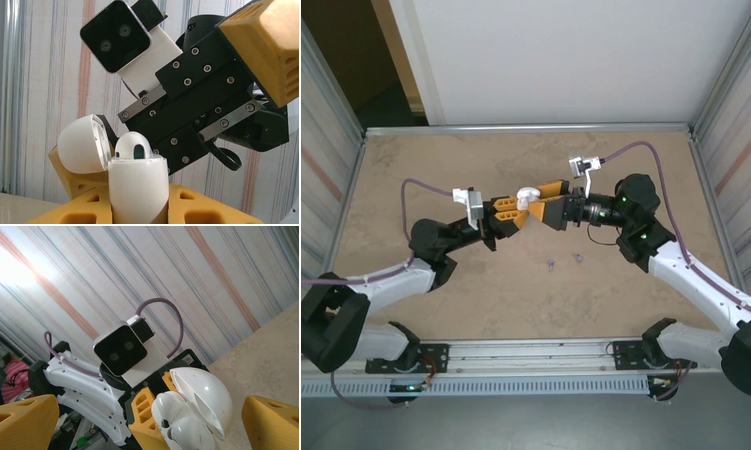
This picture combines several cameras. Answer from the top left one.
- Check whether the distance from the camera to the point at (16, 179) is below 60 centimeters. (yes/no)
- No.
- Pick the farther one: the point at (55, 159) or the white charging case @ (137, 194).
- The point at (55, 159).
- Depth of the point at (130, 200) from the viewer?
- 7.2 centimeters.
